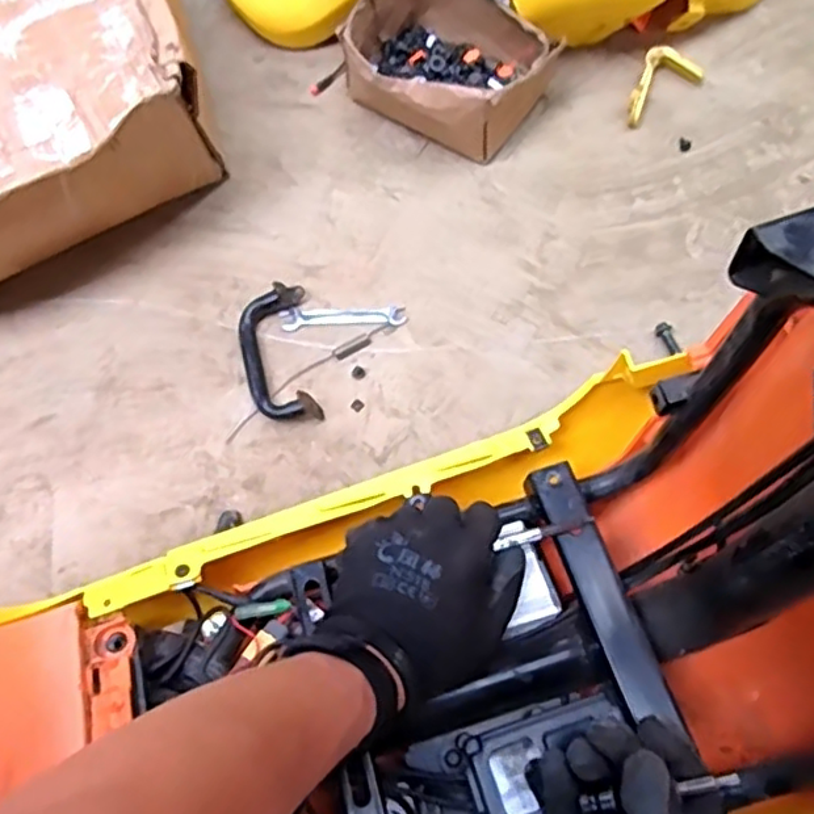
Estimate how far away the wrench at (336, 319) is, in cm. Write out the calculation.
Edge pixels: (280, 320), (406, 314)
True span parallel to the image plane ≈ 13.3 cm
Span in the image = √((406 - 280)² + (320 - 314)²) = 126 px
Focal length ≈ 740 px
Depth = focal length · true span / span in the image = 740 · 13.3 / 126 = 78.1 cm
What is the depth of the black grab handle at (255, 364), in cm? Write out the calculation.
Edge pixels: (275, 282), (297, 419)
True span parallel to the image plane ≈ 14.3 cm
Span in the image = √((297 - 275)² + (419 - 282)²) = 139 px
Depth = focal length · true span / span in the image = 740 · 14.3 / 139 = 76.1 cm
